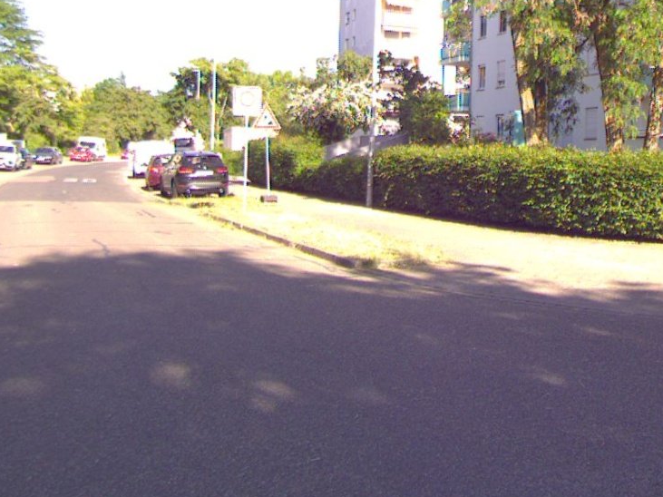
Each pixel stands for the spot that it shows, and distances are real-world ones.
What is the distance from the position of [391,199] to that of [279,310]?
16457 millimetres

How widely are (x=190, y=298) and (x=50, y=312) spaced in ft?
4.52

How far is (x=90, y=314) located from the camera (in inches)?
341

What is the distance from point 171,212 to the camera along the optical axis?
22.1 m

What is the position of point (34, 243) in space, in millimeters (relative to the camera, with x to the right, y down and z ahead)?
(-4659, -112, 14814)

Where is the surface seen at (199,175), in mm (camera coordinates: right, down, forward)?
(-4292, -2356, 29922)

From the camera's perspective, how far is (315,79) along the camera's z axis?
61411 mm

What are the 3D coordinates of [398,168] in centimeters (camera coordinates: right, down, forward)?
(180, -204, 2337)

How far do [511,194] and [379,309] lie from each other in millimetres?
9826

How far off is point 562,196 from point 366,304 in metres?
8.49

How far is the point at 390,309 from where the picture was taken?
903 cm

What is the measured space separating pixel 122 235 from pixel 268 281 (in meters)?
5.75

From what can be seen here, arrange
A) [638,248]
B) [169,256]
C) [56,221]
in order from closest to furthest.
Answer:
[169,256] → [638,248] → [56,221]

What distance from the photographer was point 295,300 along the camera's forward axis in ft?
31.1

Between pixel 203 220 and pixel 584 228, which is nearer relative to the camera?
pixel 584 228

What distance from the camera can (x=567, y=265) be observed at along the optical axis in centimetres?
1254

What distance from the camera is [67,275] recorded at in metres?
11.2

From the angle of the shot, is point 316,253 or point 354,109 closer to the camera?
point 316,253

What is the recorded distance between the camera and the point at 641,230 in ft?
52.7

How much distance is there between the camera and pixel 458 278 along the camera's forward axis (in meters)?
11.7

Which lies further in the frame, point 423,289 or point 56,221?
point 56,221

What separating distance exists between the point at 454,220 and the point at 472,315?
996 cm

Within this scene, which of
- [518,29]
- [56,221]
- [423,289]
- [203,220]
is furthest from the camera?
[518,29]
